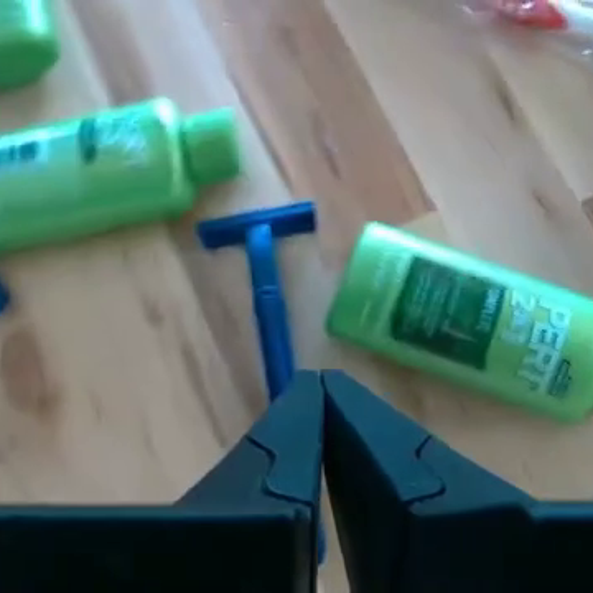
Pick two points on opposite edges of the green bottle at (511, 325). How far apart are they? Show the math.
Actual size ≈ 3.5 cm
Edge pixels: (488, 392), (529, 278)
Size in pixels = √((529 − 488)² + (392 − 278)²) = 121 px
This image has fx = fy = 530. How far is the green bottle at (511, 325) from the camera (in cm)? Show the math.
Depth = focal length × actual size ÷ size in pixels = 530 × 3.5 ÷ 121 = 15.3 cm
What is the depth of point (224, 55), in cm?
19.5
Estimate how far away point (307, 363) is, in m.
0.175
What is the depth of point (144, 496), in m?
0.172
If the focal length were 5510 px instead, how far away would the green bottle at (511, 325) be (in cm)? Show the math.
Depth = focal length × actual size ÷ size in pixels = 5510 × 3.5 ÷ 121 = 159.4 cm
